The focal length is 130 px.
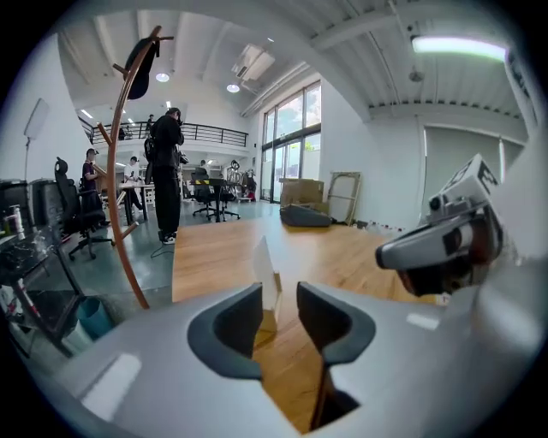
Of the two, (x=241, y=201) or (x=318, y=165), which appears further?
(x=241, y=201)

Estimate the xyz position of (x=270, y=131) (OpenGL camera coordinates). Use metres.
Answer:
(-0.292, 3.878, -5.006)

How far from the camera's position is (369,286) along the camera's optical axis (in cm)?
27.8

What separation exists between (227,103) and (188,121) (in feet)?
6.469

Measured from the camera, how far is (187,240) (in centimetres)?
48.3

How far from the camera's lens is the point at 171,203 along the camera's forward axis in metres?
1.280

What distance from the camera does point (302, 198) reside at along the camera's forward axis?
2.724m

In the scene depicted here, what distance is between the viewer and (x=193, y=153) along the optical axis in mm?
4728

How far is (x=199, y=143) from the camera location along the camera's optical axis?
4.693 meters

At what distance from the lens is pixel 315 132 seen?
3387 mm

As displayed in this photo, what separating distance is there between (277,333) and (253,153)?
20.944ft

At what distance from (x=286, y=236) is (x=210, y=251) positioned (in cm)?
34.4

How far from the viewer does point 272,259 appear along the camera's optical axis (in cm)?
40.8

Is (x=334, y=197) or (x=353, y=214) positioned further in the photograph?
(x=334, y=197)

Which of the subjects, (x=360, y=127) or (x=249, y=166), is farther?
(x=249, y=166)

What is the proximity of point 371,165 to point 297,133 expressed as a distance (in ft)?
9.179

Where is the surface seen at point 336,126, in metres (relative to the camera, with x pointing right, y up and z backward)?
(1.466, 2.323, -2.625)

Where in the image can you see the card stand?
(265, 278)
